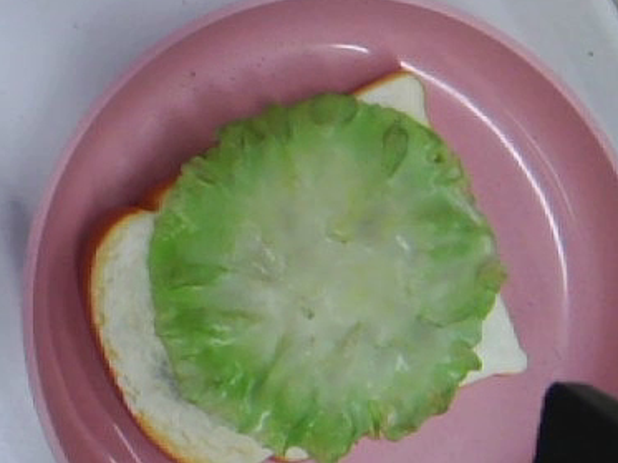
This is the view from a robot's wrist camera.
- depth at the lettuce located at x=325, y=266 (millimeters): 260
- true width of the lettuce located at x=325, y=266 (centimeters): 11.2
